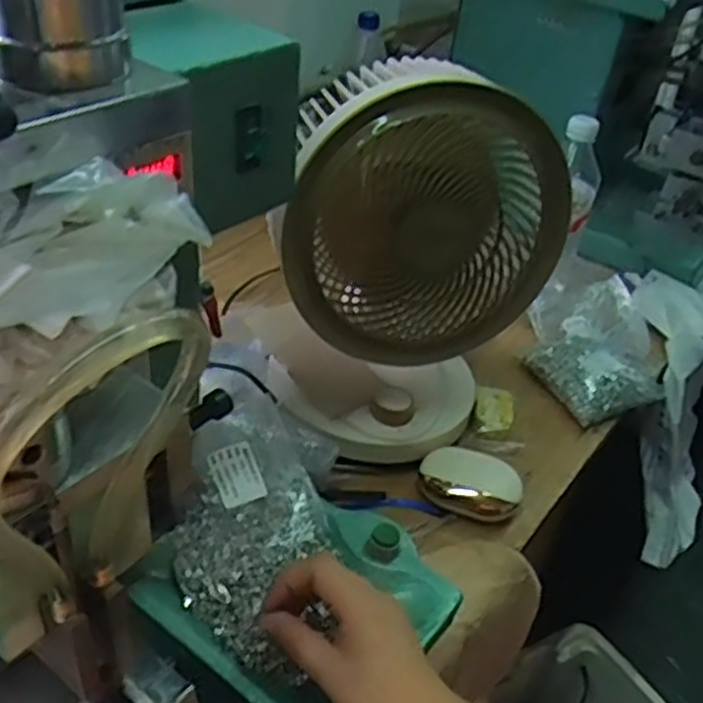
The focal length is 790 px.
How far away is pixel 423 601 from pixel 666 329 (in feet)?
1.892

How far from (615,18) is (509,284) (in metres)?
0.493

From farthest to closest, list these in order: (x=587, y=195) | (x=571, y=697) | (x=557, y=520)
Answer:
(x=557, y=520) > (x=571, y=697) > (x=587, y=195)

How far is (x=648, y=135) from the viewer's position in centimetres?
107.4

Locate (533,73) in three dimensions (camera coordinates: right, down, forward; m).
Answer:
(0.240, -0.366, 1.039)

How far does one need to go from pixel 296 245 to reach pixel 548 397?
0.355m

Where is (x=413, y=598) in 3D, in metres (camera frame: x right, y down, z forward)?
(0.041, 0.164, 0.520)

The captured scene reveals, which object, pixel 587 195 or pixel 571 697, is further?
pixel 571 697

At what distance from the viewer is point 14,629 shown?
0.274 m

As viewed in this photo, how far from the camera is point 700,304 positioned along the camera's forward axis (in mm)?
1003

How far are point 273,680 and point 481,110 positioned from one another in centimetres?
42.2

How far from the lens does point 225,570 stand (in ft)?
1.666

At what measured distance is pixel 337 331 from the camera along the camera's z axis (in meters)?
0.599

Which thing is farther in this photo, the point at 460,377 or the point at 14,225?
the point at 460,377

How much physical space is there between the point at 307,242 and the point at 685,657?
1286 millimetres

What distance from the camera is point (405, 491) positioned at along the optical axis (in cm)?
67.5

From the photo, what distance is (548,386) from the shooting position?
807 mm

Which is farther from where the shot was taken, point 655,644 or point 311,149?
point 655,644

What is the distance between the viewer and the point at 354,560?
538mm

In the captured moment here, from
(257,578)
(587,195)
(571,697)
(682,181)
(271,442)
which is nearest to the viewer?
(257,578)

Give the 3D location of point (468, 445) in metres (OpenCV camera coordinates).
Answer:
(0.107, 0.086, 0.721)

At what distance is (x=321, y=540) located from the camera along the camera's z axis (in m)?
0.546

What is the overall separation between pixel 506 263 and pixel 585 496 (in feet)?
2.881
